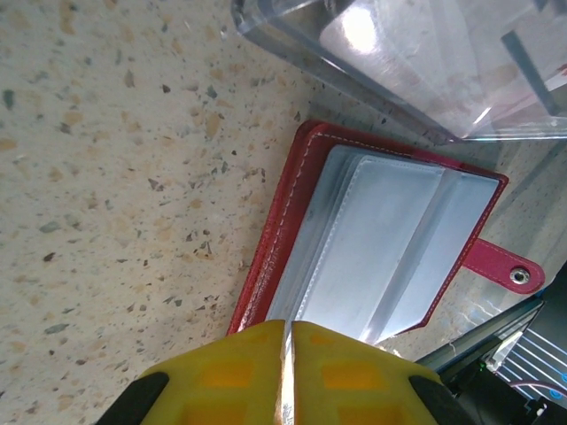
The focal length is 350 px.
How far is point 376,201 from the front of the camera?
0.113 meters

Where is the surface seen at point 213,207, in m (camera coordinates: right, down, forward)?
(-0.018, -0.001, 0.089)

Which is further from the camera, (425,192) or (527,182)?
(527,182)

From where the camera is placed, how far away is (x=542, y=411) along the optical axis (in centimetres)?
35.7

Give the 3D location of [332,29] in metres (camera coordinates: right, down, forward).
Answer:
(0.012, -0.045, 0.085)

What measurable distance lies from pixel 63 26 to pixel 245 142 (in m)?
0.042

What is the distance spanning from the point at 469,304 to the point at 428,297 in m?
0.133

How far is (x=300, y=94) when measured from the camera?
3.49 inches

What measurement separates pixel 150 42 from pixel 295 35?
0.110 feet

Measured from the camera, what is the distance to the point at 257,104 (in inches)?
3.26

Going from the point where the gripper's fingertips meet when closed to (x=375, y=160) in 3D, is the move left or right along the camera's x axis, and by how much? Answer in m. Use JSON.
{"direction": "right", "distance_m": 0.026}

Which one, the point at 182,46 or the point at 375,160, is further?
the point at 375,160

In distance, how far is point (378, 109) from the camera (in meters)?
0.109

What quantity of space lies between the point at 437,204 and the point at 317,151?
79 mm

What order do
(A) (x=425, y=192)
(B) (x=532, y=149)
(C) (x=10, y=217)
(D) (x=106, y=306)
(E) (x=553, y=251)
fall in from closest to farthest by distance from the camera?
(C) (x=10, y=217) → (D) (x=106, y=306) → (A) (x=425, y=192) → (B) (x=532, y=149) → (E) (x=553, y=251)

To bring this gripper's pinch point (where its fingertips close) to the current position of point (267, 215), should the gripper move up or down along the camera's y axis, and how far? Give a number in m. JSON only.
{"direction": "up", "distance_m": 0.033}

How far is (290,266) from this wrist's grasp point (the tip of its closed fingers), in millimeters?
22

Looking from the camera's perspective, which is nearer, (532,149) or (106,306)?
(106,306)

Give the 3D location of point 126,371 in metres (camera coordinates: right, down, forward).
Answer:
(-0.045, 0.046, 0.098)

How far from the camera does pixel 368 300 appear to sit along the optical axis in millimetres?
146

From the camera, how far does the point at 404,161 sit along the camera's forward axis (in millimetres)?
113

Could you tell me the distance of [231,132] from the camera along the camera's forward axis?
82 millimetres

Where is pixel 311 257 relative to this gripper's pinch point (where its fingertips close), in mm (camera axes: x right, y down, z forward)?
(7, -20, 14)

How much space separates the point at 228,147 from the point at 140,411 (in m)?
0.056

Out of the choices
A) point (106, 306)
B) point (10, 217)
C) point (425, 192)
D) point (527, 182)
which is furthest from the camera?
point (527, 182)

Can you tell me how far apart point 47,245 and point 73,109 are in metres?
0.028

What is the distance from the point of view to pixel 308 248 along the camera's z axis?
10.5 centimetres
